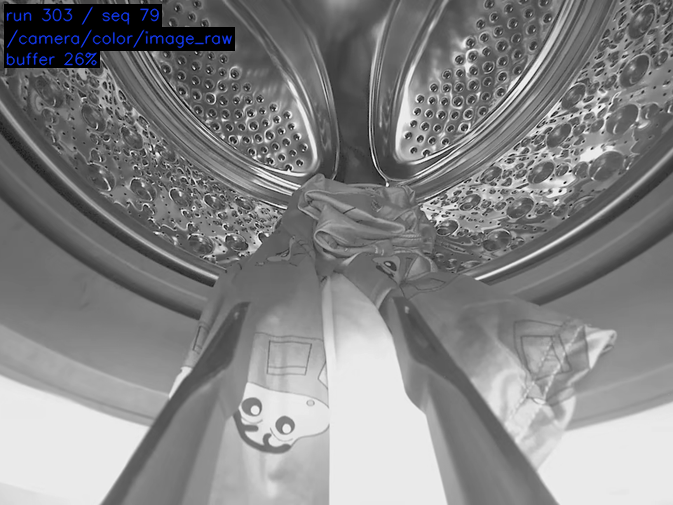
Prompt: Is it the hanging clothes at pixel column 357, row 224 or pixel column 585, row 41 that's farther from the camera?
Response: The farther one is pixel column 585, row 41.

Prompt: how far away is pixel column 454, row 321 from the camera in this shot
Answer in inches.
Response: Depth: 6.5 inches.

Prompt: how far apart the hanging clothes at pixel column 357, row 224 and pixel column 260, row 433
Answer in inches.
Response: It comes to 5.7 inches.

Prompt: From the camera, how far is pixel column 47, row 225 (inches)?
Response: Depth: 5.5 inches.

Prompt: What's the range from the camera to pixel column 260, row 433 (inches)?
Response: Looks like 5.1 inches.

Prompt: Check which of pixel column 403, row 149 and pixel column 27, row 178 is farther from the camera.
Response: pixel column 403, row 149

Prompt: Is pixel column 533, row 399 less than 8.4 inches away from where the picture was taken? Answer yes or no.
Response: yes

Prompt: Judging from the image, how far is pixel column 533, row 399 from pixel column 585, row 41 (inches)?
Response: Roughly 13.5 inches in a straight line.

